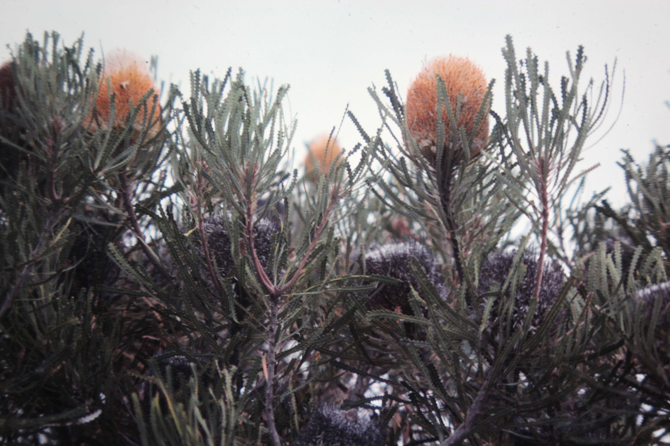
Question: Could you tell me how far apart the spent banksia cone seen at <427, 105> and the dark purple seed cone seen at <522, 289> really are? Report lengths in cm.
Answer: 19.6 cm

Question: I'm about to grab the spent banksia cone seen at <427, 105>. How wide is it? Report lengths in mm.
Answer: 77 mm

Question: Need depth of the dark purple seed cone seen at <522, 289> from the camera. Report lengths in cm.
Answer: 53.3 cm

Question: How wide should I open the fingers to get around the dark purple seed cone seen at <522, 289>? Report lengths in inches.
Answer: 3.0 in

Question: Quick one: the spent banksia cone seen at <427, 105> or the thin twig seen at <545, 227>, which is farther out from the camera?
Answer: the spent banksia cone

